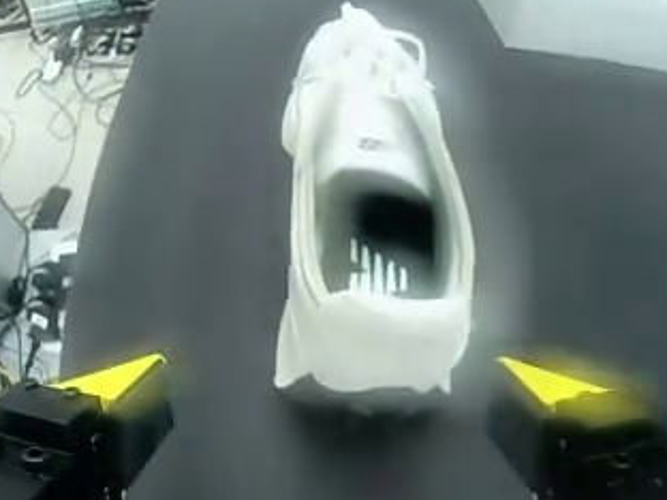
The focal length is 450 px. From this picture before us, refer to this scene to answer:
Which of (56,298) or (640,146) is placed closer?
(640,146)

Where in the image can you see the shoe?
[370,208]

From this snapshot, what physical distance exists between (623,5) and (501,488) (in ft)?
1.490

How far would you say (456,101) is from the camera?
1.163ft

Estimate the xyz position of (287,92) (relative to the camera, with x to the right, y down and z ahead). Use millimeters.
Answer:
(-38, -126, 347)

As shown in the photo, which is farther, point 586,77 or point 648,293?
point 586,77

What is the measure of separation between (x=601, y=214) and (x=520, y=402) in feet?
0.915

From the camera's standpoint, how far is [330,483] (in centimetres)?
21.0

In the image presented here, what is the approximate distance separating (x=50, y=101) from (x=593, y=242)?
1748mm

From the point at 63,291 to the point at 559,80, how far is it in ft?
3.270

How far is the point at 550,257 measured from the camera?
0.930 feet

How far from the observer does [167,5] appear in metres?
0.415

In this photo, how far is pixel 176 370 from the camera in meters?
0.234

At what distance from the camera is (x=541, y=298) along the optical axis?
0.268m

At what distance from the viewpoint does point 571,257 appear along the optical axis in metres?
0.285

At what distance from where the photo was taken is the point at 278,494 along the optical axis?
206 mm

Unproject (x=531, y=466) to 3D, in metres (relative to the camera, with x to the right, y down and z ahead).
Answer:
(0.039, 0.045, 0.077)

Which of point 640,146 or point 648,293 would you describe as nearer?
point 648,293
